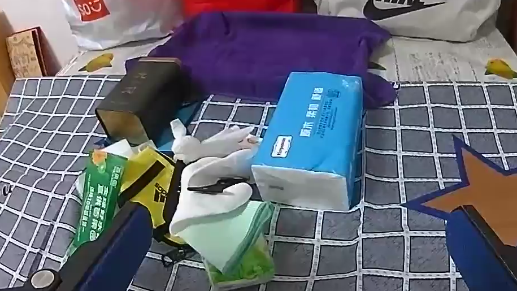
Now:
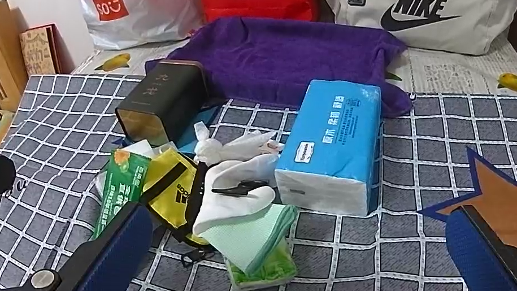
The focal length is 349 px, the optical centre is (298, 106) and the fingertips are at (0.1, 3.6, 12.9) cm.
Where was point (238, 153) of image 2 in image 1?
[216, 150]
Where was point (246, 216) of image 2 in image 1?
[222, 214]
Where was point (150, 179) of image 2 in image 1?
[127, 179]
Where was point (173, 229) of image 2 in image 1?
[153, 229]
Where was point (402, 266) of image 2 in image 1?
[385, 262]
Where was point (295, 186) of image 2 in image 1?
[273, 181]
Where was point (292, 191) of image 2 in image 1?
[271, 187]
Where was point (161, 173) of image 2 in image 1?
[139, 173]
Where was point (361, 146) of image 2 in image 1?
[341, 138]
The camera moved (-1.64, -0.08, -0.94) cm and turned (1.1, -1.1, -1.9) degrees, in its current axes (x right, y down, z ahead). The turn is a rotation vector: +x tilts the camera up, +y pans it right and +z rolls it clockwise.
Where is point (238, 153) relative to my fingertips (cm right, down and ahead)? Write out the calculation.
Match in image 1: (216, 150)
Lens distortion: small
With the camera's turn undone = (216, 150) rotated by (-1.1, 1.1, 1.9) degrees = (221, 154)
Parallax in x = 221 - 238 = -17 px
Pixels from centre = 221 - 298 = -77 px
Depth = (focal length * move right - pixels from centre * move ahead) / parallax = (349 * (-1.64) - (-77) * (-0.94)) / (-17) = (-572.36 - 72.38) / (-17) = -644.74 / (-17) = 37.9 cm
Right of the camera: about -6.7 cm
Down from the camera: about 5.3 cm
From the fingertips = (right, down, depth) - fingertips = (-6.7, 5.3, 37.9) - (0.1, 3.6, 12.9) = (-6.8, 1.7, 25.0) cm
Between the fingers? no
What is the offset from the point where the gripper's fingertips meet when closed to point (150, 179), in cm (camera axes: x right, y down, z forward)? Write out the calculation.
Match in image 1: (127, 179)
Lens distortion: too large to triangulate
Estimated depth: about 31.2 cm
Right of the camera: about -14.5 cm
Down from the camera: about 7.2 cm
From the fingertips = (right, down, depth) - fingertips = (-14.5, 7.2, 31.2) - (0.1, 3.6, 12.9) = (-14.6, 3.6, 18.3) cm
Between the fingers? no
